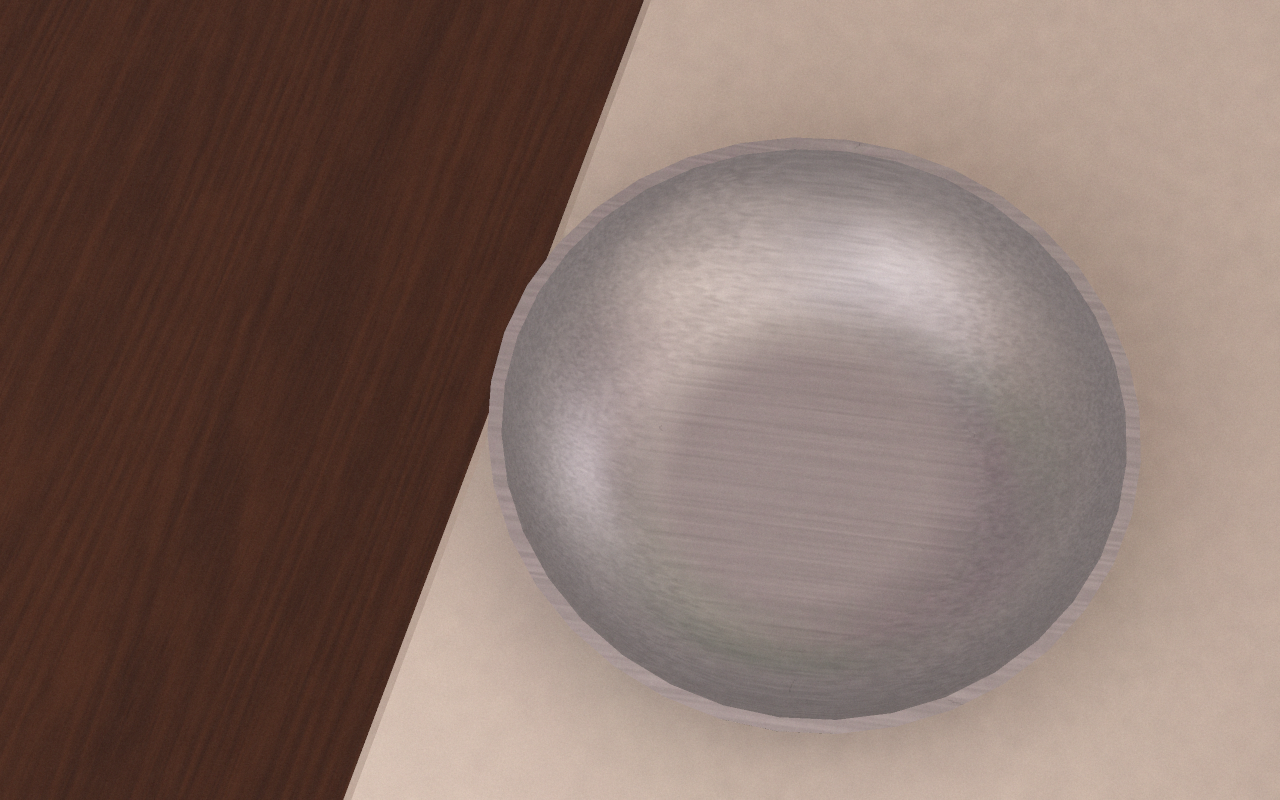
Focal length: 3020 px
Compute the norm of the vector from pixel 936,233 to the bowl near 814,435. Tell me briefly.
~5.3 cm

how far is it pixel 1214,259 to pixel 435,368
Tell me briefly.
About 76.3 cm, straight-line.

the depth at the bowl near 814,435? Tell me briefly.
The depth is 67.5 cm.

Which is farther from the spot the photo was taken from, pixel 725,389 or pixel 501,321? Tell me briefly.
I think pixel 501,321.

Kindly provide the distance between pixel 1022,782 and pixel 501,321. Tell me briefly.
~81.4 cm

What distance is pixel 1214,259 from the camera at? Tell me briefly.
I'd estimate 69.9 cm.

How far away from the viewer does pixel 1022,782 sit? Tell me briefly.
64.5 cm, roughly.

